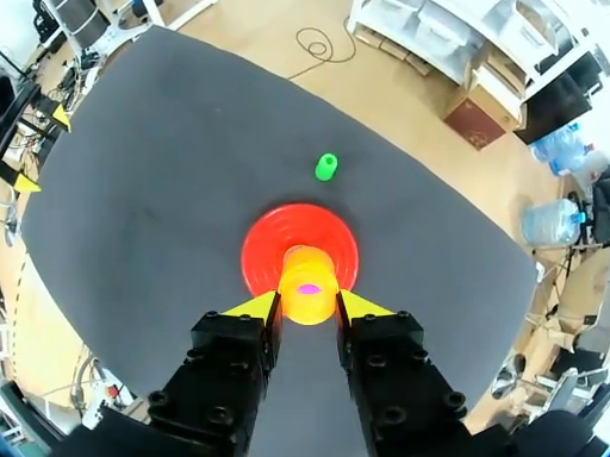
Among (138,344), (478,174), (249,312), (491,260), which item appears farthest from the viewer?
(478,174)

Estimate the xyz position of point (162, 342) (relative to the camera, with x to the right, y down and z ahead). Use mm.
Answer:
(-245, 202, 353)

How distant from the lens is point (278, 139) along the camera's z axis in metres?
0.40

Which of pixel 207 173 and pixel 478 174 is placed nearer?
pixel 207 173

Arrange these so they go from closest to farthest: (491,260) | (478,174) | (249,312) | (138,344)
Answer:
1. (249,312)
2. (138,344)
3. (491,260)
4. (478,174)

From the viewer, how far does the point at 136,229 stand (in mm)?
370

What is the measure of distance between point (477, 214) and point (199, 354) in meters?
0.50

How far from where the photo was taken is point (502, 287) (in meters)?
0.39

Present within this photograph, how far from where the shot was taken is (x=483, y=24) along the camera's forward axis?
68.6 cm

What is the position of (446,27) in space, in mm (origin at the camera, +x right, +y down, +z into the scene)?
(768, -1079, 880)

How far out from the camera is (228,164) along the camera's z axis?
390mm

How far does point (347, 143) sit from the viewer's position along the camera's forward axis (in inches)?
15.91

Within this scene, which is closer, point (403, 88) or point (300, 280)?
point (300, 280)

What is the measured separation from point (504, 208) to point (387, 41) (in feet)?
4.30

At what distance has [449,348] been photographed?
377mm

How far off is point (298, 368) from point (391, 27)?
1.71 metres

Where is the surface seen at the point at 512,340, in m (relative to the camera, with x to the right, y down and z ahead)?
(0.462, 0.275, 0.383)

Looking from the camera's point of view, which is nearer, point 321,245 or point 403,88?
point 321,245

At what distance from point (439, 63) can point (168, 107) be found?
4.883 feet

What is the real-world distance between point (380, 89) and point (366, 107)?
0.17m

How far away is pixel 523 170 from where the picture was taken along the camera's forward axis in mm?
1238

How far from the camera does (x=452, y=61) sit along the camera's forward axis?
1.11 meters

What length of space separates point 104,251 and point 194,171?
24.1 centimetres
